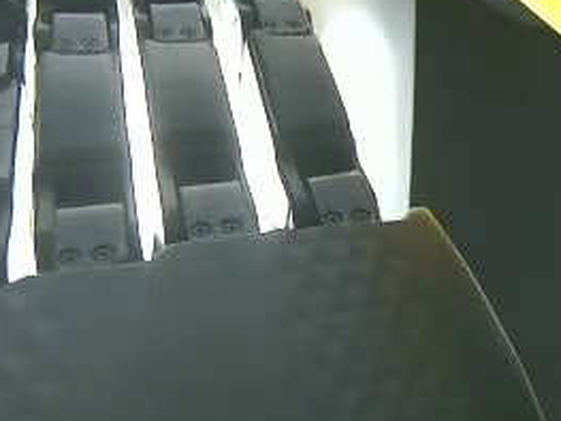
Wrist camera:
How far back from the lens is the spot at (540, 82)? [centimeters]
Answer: About 81.7 cm
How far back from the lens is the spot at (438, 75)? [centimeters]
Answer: About 69.2 cm
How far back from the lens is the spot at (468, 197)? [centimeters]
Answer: About 75.3 cm
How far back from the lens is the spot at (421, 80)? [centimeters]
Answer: About 67.4 cm
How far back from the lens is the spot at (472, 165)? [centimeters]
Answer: About 75.2 cm
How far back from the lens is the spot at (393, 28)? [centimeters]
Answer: About 63.7 cm
